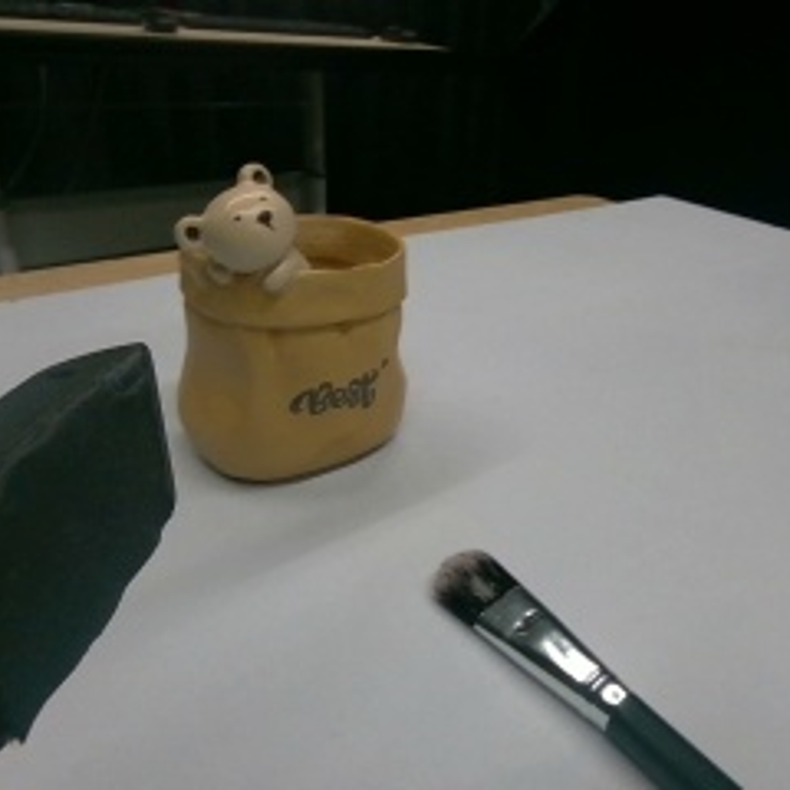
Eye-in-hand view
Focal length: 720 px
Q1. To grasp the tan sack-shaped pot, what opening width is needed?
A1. 7.2 cm

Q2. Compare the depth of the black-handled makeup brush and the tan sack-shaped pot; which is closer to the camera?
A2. The black-handled makeup brush

